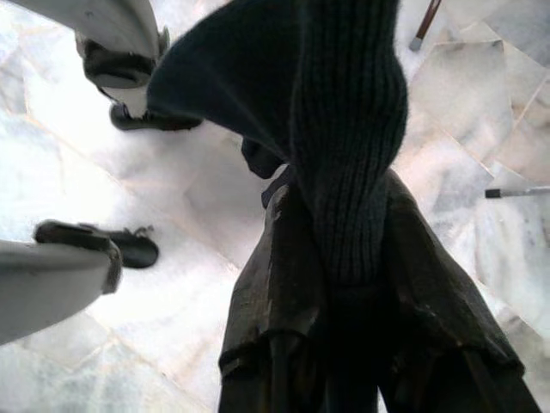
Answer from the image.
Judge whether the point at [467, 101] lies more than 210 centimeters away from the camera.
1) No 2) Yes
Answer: 1
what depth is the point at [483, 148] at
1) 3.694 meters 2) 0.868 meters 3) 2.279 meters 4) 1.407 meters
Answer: 2
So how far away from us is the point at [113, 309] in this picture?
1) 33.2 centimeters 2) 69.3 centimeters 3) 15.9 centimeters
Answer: 2
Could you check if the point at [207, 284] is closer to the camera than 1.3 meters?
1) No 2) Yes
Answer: 2
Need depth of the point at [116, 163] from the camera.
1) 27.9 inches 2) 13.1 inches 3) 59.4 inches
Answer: 1
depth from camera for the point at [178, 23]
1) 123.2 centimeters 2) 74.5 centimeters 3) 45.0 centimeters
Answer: 2
